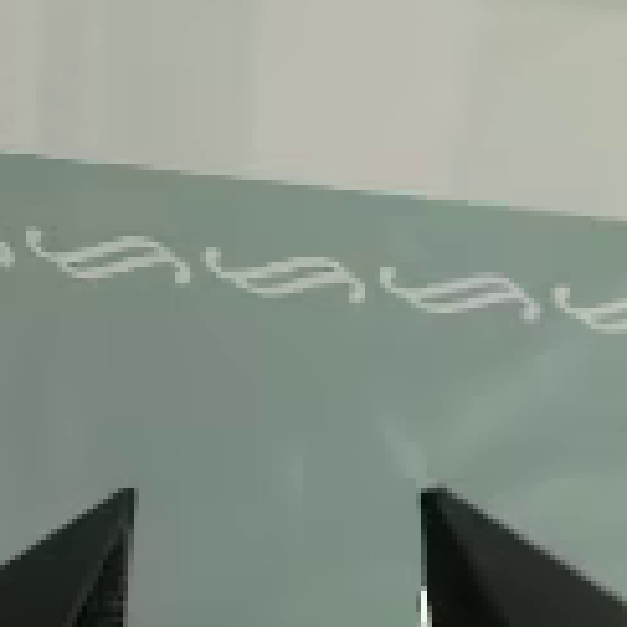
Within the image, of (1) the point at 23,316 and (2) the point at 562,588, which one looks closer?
(2) the point at 562,588

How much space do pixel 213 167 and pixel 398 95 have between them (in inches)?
1.59

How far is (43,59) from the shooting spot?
0.230 meters

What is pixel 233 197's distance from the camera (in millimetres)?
245

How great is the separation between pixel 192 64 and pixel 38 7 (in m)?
0.032

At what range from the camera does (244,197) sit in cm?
24.5

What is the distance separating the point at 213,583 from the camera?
0.284 meters

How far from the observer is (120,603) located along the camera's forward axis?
18.3cm

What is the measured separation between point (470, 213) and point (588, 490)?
7.6cm

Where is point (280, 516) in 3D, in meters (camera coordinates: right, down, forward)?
(-0.008, 0.048, 0.277)

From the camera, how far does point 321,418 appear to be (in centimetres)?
26.7

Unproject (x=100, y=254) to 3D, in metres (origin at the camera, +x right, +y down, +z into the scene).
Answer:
(-0.045, -0.013, 0.248)

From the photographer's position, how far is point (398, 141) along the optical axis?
24.1 centimetres

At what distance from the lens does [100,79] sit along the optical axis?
9.15 inches

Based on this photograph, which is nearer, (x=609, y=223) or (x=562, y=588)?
(x=562, y=588)

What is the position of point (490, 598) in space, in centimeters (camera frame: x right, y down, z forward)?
(2.4, 3.8, 15.9)

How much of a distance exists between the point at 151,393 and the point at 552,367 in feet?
0.294

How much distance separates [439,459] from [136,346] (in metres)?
0.075

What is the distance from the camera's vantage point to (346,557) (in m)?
0.283
